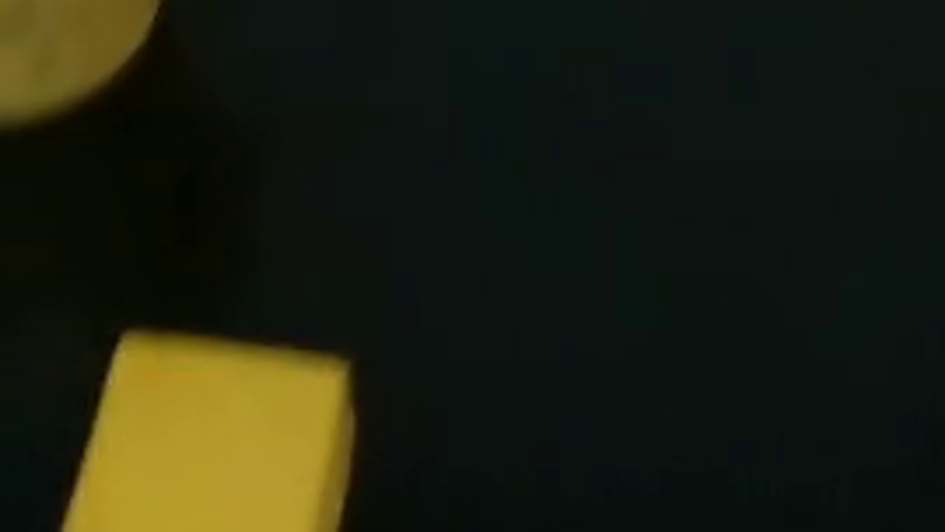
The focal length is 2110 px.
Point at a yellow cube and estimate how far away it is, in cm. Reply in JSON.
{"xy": [211, 491], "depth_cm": 31.4}
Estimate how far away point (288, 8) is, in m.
0.41
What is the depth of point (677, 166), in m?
0.40
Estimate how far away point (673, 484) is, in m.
0.36
